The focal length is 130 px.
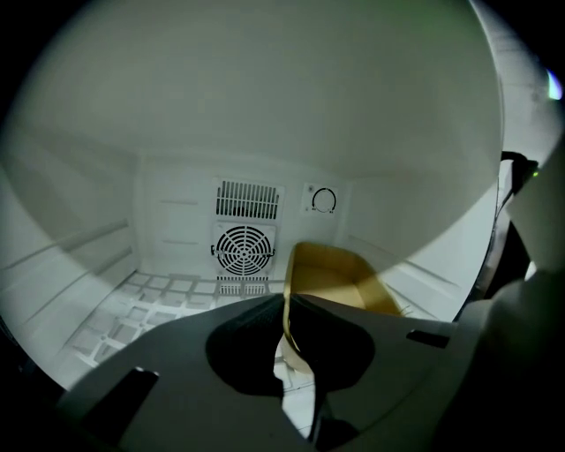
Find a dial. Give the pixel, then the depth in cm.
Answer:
[322,200], 22.0 cm

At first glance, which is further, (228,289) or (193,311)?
(228,289)

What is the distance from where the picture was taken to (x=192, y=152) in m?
0.146

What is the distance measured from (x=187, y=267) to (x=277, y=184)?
0.646 ft

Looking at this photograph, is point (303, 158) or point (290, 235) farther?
point (290, 235)

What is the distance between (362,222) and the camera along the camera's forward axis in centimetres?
20.2

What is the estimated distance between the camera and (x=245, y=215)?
195mm

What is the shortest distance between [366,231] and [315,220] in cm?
8.6

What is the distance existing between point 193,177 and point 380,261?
29.0 centimetres

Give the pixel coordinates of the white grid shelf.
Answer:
(149, 300)

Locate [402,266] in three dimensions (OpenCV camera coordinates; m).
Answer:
(0.148, 0.049, 0.130)

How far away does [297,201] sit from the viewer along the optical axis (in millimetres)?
210

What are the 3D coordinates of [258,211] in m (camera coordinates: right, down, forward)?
(-0.038, -0.024, 0.198)

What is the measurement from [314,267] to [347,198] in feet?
0.451

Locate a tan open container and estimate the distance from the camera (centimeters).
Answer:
(340, 283), 17.8 centimeters

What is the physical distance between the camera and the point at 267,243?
206mm

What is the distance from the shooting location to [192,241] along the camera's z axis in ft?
0.587

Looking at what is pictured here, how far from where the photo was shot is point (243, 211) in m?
0.192

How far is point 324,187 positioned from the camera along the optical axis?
215mm

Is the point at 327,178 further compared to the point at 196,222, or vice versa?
the point at 327,178

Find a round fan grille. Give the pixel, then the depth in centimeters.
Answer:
(244, 249), 19.5 centimeters
